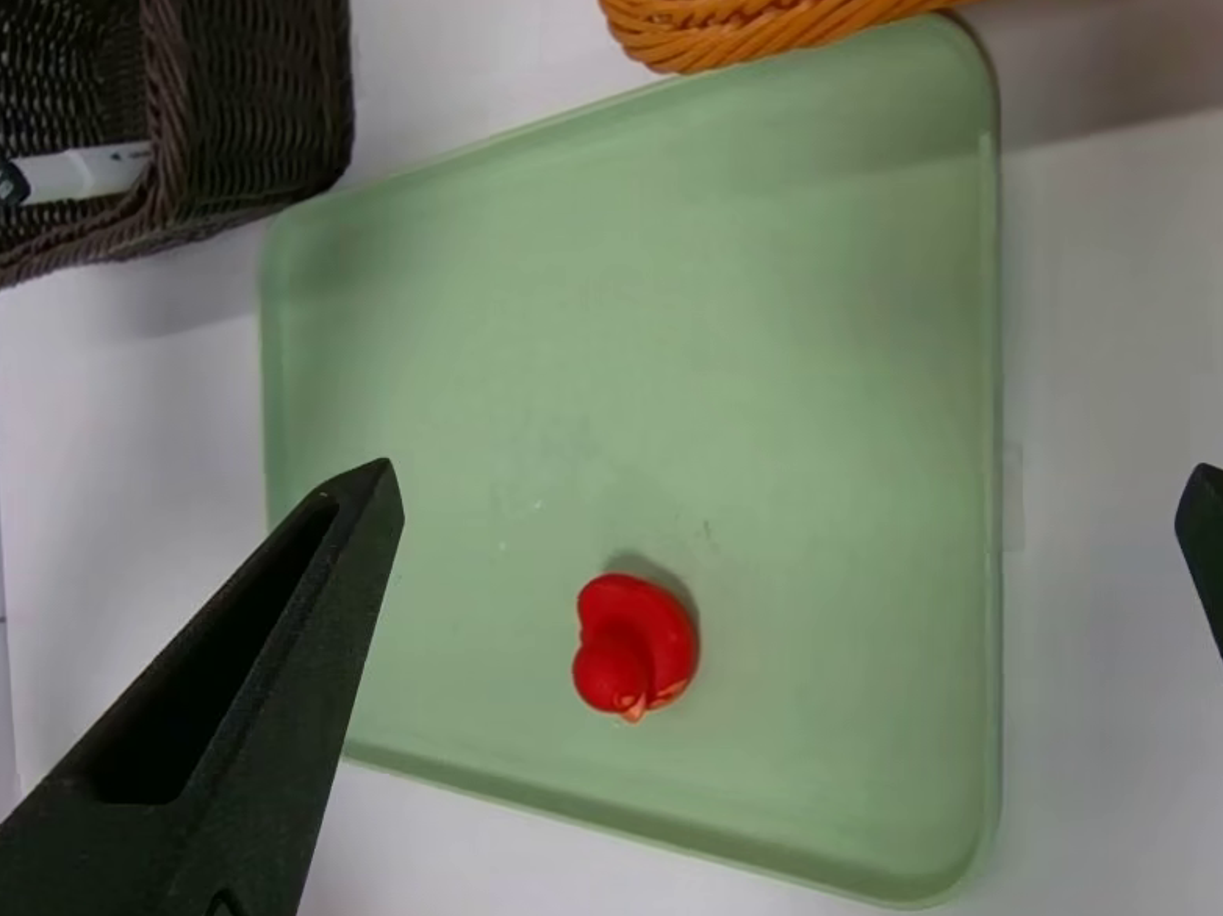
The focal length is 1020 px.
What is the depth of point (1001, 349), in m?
0.29
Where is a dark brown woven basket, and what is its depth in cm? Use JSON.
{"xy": [53, 61], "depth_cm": 58.8}
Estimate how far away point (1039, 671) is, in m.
0.29
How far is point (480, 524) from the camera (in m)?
0.43
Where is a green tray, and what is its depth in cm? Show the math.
Position in the image: (637, 319)
Endpoints: (631, 96), (631, 835)
Size in the image = 835 - 96 = 739 px
Actual size ~ 27.3 cm
Distance from the camera = focal length * actual size / size in the image = 1020 * 27.3 / 739 = 37.7 cm
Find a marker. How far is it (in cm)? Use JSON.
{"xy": [96, 171], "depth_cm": 37.3}
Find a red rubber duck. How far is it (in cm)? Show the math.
Position in the image: (637, 632)
Endpoints: (630, 723), (641, 579)
Size in the image = sqrt((641 - 630)**2 + (723 - 579)**2) = 144 px
Actual size ~ 4.9 cm
Distance from the camera = focal length * actual size / size in the image = 1020 * 4.9 / 144 = 34.7 cm
